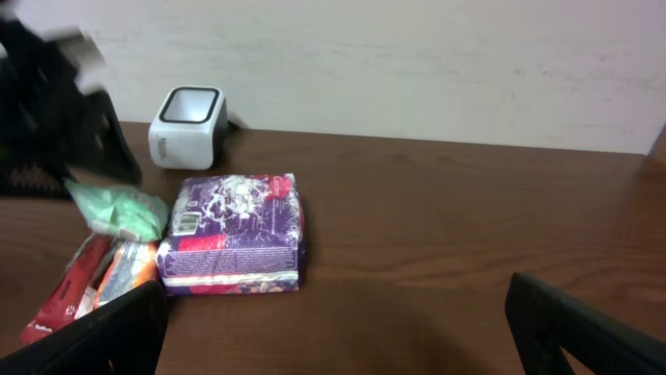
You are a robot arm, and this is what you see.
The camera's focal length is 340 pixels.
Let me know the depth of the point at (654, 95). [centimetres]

Depth: 54.7 centimetres.

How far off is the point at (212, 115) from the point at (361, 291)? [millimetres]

Around 321 millimetres.

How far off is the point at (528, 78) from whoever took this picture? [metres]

I'd estimate 0.543 metres.

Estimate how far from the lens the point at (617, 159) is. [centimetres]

Estimated at 57.3 centimetres.

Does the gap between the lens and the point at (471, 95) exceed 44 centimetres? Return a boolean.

True

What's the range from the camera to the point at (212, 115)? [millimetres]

Depth: 473 millimetres.

